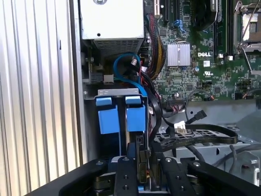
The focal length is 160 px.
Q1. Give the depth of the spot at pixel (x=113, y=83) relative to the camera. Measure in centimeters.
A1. Seen from the camera, the spot at pixel (x=113, y=83) lies at a depth of 23.4 centimeters.

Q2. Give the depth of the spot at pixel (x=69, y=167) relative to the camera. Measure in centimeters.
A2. Seen from the camera, the spot at pixel (x=69, y=167) lies at a depth of 33.3 centimeters.

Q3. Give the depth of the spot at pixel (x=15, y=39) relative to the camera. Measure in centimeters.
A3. Seen from the camera, the spot at pixel (x=15, y=39) lies at a depth of 30.9 centimeters.

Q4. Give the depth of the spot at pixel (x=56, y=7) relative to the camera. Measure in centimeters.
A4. Seen from the camera, the spot at pixel (x=56, y=7) lies at a depth of 31.1 centimeters.

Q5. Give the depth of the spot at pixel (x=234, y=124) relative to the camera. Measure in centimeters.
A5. Seen from the camera, the spot at pixel (x=234, y=124) lies at a depth of 34.3 centimeters.

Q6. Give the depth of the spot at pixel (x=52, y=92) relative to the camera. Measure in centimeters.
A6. Seen from the camera, the spot at pixel (x=52, y=92) lies at a depth of 32.1 centimeters.

